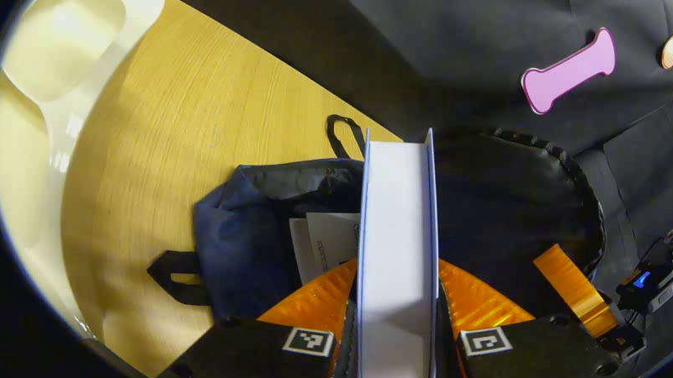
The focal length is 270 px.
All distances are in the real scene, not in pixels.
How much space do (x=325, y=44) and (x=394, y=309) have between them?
442 millimetres

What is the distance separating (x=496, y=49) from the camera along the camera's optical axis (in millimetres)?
373

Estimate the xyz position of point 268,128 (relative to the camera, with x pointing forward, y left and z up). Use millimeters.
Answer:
(359, 98, 91)

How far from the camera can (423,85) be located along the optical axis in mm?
489

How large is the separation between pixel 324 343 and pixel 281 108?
0.378m

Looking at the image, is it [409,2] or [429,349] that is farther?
[409,2]

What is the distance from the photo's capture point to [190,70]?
0.271m

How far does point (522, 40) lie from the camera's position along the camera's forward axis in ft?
1.108

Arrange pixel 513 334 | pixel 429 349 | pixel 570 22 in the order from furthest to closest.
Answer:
pixel 570 22 > pixel 429 349 > pixel 513 334

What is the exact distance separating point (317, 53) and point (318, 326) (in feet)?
1.495

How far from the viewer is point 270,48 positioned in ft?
1.278

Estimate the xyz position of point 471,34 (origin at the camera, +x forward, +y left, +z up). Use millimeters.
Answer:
(355, -230, 315)

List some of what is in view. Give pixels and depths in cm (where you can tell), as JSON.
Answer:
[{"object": "wooden table", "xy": [183, 123], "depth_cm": 25.9}, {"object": "white bookshelf", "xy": [62, 25]}, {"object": "dark blue schoolbag", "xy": [258, 228]}, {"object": "pale book", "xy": [321, 244]}]

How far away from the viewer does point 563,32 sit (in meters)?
0.291

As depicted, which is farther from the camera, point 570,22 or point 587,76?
point 587,76

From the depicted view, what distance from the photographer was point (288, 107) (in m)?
0.401

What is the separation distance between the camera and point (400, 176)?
13.8 centimetres

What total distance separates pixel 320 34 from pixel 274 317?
0.437 m
